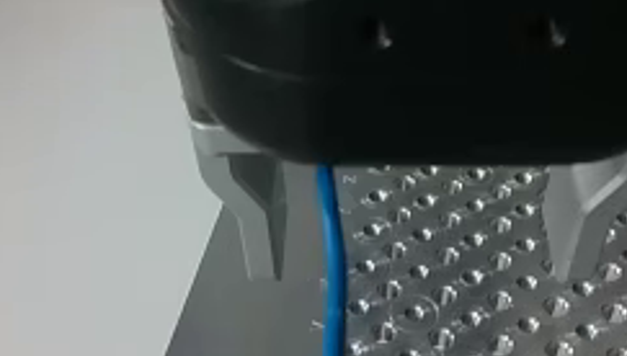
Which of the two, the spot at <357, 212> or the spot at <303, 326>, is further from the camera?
the spot at <357, 212>

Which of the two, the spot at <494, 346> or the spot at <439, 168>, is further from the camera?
the spot at <439, 168>

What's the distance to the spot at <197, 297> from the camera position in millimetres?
285 mm

